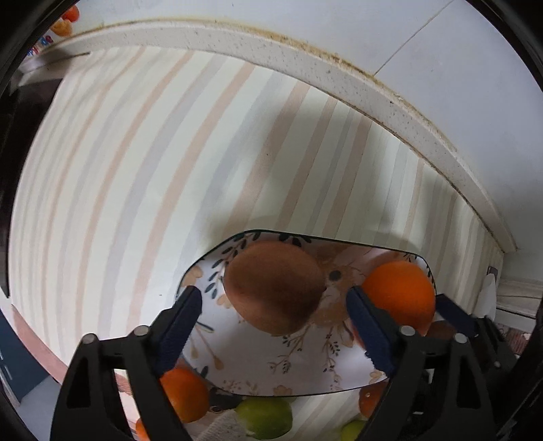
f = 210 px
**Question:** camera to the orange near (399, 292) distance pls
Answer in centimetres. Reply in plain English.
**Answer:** It's about 12.4 centimeters away.

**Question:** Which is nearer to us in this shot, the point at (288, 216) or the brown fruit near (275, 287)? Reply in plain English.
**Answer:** The closer one is the brown fruit near (275, 287).

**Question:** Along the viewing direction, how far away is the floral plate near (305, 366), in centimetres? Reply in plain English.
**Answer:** About 17.5 centimeters.

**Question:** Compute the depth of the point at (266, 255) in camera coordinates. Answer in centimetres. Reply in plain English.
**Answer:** About 11.7 centimeters from the camera.

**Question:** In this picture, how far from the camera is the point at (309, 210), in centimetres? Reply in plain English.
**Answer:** About 18.5 centimeters from the camera.

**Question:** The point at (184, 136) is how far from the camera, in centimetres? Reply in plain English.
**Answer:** I'd estimate 16.7 centimeters.

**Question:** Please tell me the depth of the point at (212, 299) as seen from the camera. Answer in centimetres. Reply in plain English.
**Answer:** Looks like 16.1 centimeters.

